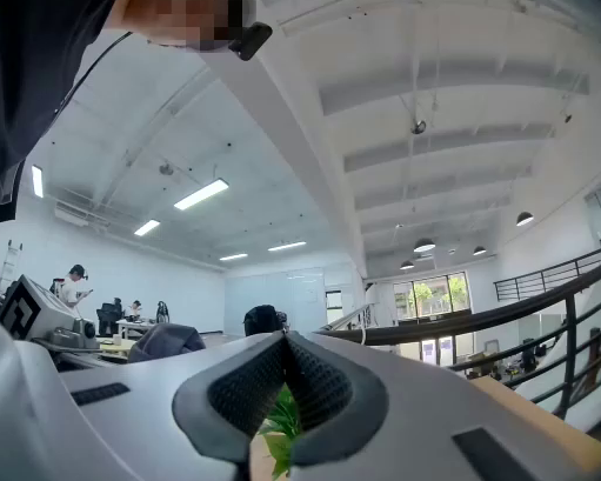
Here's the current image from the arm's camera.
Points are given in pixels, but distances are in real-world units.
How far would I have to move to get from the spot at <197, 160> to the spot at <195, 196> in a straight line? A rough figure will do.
around 81 centimetres
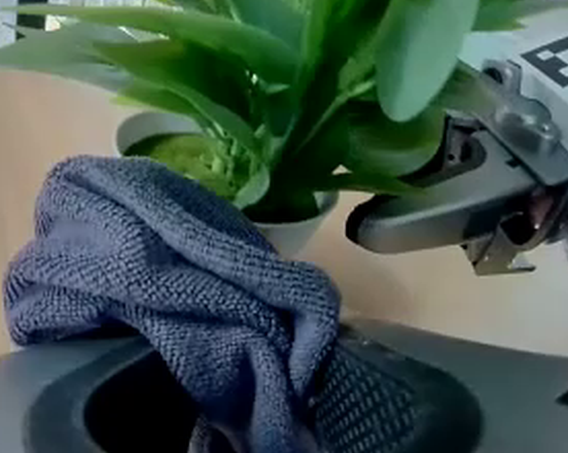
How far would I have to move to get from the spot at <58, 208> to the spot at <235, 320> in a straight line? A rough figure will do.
around 6 centimetres
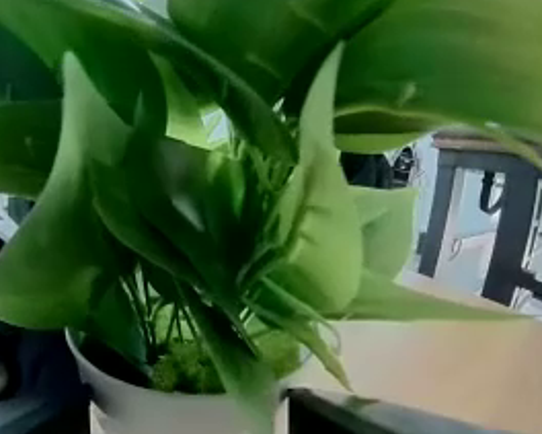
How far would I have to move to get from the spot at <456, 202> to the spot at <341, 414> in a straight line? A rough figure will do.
around 67 centimetres
